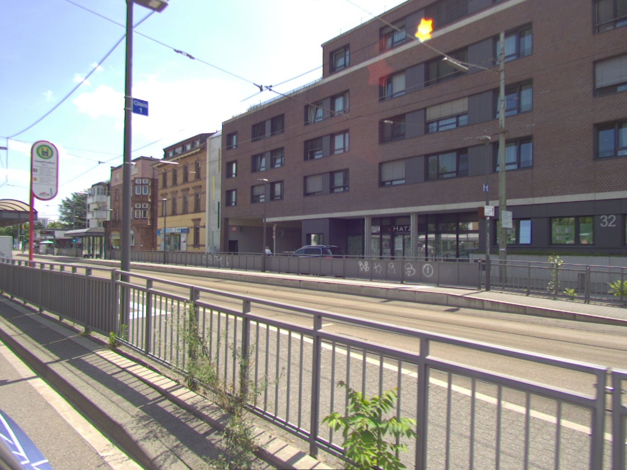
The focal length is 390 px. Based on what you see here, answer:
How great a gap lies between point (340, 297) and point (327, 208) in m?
18.2

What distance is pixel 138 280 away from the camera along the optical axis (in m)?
19.3

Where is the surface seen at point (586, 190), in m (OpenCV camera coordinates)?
(12.80, -2.03, 18.17)

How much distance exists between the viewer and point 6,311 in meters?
7.97

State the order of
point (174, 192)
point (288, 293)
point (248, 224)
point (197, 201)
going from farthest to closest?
1. point (174, 192)
2. point (197, 201)
3. point (248, 224)
4. point (288, 293)

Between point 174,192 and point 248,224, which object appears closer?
point 248,224

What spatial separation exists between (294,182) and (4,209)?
20092mm

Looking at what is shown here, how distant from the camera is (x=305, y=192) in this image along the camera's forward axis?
3244 cm

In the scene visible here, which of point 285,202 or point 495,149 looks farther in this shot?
point 285,202

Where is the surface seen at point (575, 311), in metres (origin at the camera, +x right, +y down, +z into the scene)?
(5.75, 1.65, 8.52)

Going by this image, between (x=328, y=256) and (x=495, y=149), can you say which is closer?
(x=328, y=256)

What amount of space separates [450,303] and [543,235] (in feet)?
40.0

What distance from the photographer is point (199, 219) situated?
45303mm

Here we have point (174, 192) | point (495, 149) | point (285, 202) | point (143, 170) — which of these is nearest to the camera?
point (495, 149)

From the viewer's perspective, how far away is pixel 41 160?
930 centimetres

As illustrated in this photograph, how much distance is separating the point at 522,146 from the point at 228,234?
2951 centimetres

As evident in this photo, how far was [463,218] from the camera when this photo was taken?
24593mm

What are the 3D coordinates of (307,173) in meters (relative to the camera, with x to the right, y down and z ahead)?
(-0.49, -4.88, 32.06)

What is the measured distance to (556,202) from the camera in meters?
19.2

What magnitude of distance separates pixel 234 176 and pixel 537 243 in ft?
95.9

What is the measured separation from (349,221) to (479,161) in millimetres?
11817

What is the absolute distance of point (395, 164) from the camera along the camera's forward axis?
85.9ft

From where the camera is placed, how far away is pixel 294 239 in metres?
40.5
